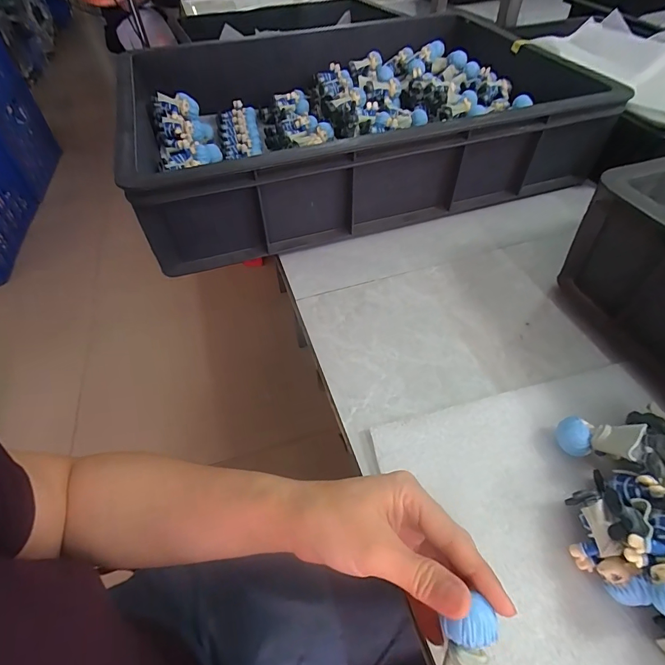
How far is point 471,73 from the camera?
0.636 meters

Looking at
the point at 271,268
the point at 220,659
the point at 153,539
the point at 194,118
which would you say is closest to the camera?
the point at 153,539

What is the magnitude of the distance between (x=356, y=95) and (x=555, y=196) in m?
0.332

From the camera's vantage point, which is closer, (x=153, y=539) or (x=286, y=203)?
(x=153, y=539)

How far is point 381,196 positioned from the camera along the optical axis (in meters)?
0.454

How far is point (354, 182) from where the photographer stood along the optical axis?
41.6 cm

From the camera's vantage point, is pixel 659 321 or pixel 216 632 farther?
pixel 216 632

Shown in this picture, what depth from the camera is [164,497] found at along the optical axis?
0.266 metres

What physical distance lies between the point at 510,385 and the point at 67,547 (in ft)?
1.186

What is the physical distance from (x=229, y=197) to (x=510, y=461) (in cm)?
34.2

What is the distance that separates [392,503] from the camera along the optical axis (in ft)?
0.730

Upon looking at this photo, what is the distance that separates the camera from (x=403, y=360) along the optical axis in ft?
1.205

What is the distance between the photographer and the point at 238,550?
10.21 inches

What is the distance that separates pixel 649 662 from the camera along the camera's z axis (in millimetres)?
227

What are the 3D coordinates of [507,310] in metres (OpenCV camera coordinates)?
(0.185, -0.023, 0.409)

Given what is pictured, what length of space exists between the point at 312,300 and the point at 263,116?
1.483ft

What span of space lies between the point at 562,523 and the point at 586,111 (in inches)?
18.09

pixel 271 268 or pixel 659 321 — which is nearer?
pixel 659 321

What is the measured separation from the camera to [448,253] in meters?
0.473

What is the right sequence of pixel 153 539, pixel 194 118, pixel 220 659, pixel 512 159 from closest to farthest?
pixel 153 539
pixel 220 659
pixel 512 159
pixel 194 118

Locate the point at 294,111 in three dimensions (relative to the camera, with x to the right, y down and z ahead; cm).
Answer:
(-6.2, -35.6, 61.8)

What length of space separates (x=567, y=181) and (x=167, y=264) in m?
0.552

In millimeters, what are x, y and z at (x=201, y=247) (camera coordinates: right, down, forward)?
(-145, -94, 426)
